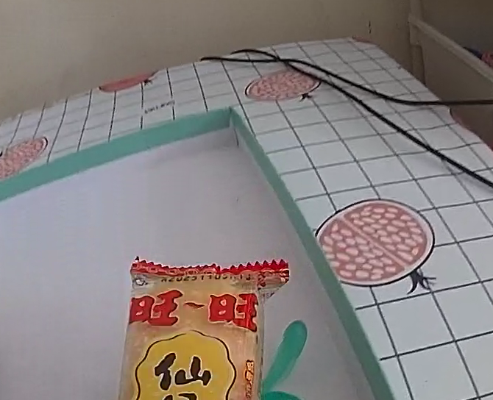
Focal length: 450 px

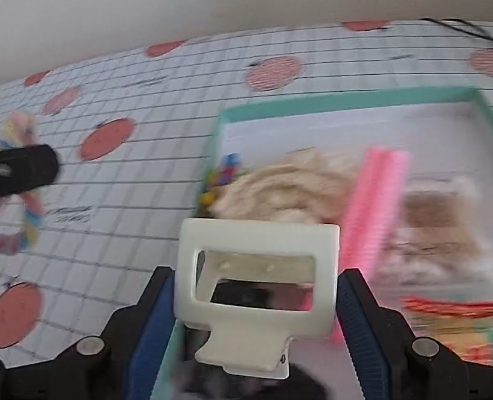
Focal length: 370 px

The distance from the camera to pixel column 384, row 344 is 7.7 cm.
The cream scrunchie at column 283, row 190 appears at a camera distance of 21.7 cm.
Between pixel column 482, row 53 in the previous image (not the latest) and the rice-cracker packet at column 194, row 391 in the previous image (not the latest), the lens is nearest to the rice-cracker packet at column 194, row 391 in the previous image (not the latest).
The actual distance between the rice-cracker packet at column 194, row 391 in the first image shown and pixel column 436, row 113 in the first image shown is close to 30.1 cm.
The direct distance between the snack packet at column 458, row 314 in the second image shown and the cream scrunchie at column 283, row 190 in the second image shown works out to 12.0 cm.
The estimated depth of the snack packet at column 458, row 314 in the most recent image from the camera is 14.6 cm.
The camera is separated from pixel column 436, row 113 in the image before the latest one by 32.8 cm.
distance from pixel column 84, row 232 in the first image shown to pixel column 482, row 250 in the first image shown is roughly 22.9 cm
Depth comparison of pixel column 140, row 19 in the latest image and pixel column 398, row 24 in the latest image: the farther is pixel column 140, row 19 in the latest image.
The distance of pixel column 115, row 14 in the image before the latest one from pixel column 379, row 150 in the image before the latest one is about 35.0 cm.
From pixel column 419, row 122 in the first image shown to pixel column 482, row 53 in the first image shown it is 27.4 cm.
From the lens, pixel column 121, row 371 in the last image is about 7.0 cm away.
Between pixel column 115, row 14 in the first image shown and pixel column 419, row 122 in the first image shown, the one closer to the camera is pixel column 419, row 122 in the first image shown.
